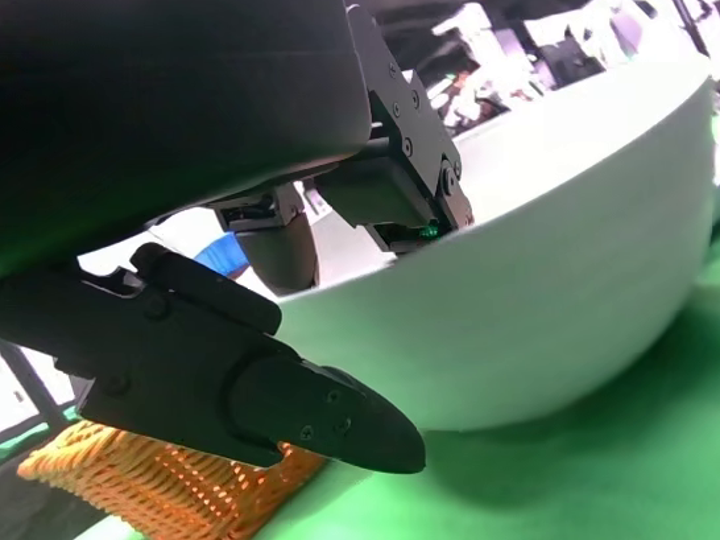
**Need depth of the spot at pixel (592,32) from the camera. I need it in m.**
~3.237 m

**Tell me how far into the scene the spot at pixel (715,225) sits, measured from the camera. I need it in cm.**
~28.5 cm

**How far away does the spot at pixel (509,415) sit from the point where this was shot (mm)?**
~173 mm

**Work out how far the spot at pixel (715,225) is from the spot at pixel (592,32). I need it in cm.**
~353.5 cm

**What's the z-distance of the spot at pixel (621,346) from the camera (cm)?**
~15.8 cm

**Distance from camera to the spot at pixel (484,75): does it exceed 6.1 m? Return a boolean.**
false

